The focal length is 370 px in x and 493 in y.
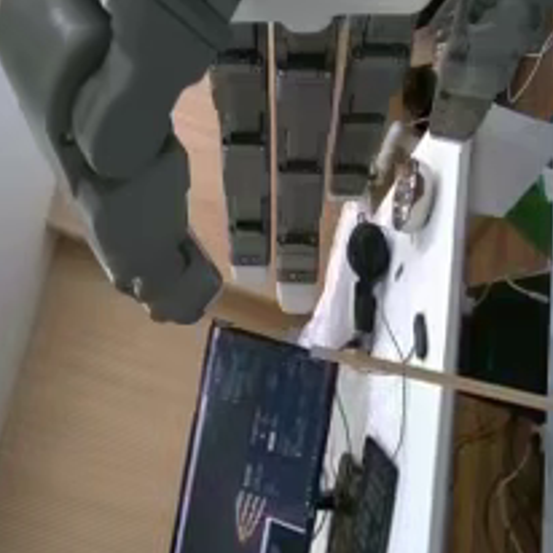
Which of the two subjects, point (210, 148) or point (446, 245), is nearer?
point (446, 245)

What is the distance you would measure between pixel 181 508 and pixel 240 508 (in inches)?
5.72

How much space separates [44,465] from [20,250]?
1.07 m

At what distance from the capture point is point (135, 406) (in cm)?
252.0

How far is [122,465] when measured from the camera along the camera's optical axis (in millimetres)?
2456

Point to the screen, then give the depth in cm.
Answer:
(256, 430), 87.6 cm

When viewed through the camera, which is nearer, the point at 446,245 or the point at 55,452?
the point at 446,245

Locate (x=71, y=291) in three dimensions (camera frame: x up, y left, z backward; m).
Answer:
(-0.079, 1.448, -2.617)

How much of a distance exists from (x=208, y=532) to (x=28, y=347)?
2.29 m

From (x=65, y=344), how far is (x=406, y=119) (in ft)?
9.52

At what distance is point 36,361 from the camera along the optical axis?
2.53 meters

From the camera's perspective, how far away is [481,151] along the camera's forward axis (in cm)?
62.6

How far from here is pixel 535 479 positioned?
1.19 meters

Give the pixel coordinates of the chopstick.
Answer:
(438, 377)

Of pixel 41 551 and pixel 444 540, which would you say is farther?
pixel 41 551

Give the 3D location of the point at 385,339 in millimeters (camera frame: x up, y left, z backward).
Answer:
(-106, -242, -811)

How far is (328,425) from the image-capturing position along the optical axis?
2.817ft

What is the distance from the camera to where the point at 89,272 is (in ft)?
8.68

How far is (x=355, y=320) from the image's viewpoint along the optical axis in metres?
0.96
